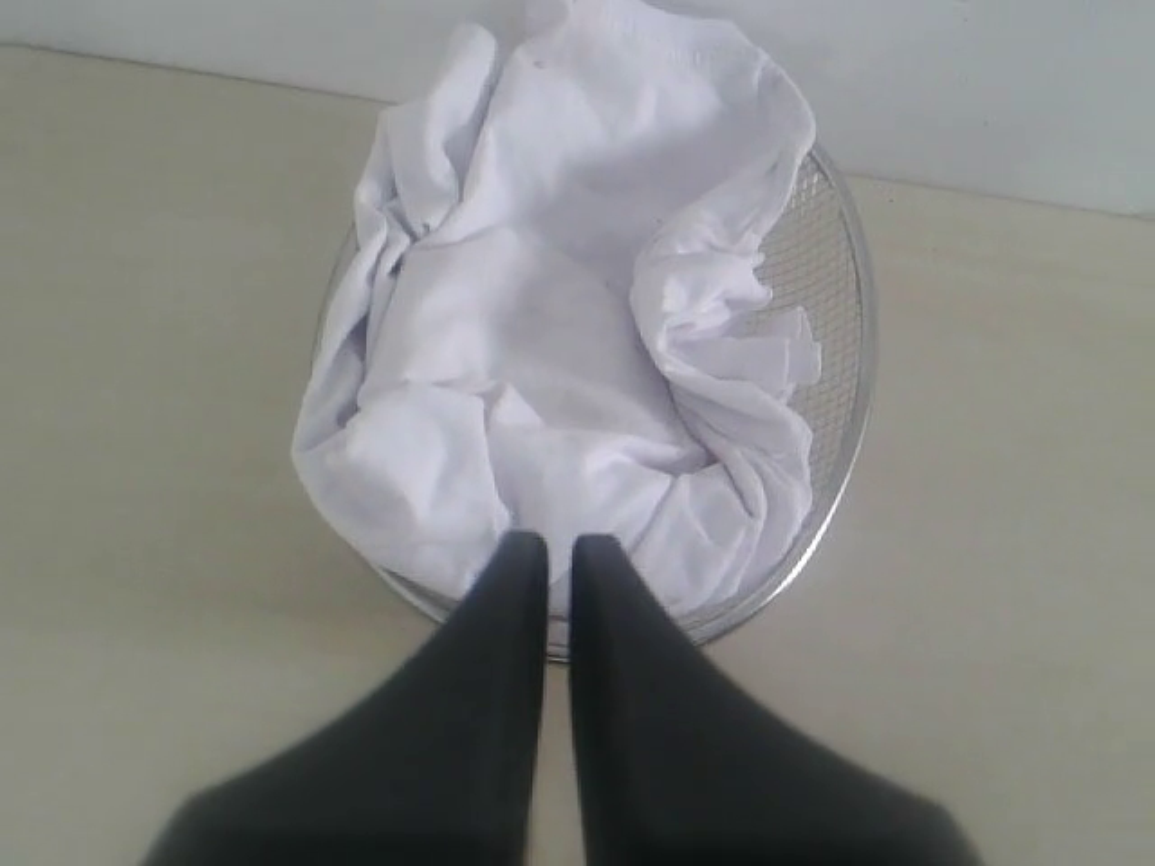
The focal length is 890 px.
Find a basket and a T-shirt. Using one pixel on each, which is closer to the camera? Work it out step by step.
Basket: at (840, 345), depth ≈ 38.8 cm
T-shirt: at (562, 345), depth ≈ 35.0 cm
Depths: 35.0 < 38.8
Closer to the camera: T-shirt
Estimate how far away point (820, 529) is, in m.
0.314
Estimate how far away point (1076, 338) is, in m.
0.476
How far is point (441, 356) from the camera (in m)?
0.309
